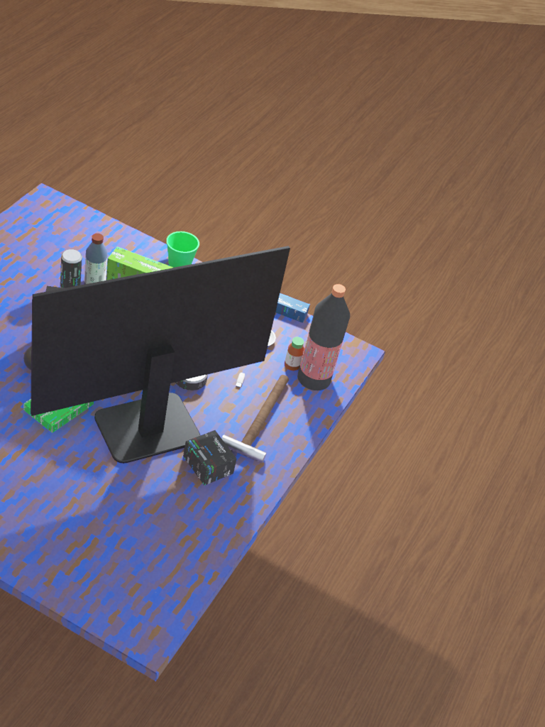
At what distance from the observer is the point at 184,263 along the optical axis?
2985 millimetres

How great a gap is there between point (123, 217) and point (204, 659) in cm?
190.7

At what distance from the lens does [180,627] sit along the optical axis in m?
2.235

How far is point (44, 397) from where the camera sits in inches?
92.30

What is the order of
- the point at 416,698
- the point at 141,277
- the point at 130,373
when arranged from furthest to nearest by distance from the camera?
the point at 416,698 → the point at 130,373 → the point at 141,277

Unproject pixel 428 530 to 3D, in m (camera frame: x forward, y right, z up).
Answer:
(3.394, 0.486, -0.521)

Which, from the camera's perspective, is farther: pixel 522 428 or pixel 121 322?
pixel 522 428

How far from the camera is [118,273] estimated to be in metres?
2.625

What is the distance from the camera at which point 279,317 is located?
2.945 meters

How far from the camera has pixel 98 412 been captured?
2591 mm

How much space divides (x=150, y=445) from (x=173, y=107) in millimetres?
2633

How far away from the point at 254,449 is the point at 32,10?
11.225 feet

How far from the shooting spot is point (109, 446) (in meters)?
2.524

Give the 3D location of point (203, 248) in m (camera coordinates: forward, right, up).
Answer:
(4.170, -0.265, 0.439)

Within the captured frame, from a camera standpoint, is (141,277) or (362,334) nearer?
(141,277)

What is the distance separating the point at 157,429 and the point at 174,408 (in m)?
0.095

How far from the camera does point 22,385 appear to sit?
103.24 inches
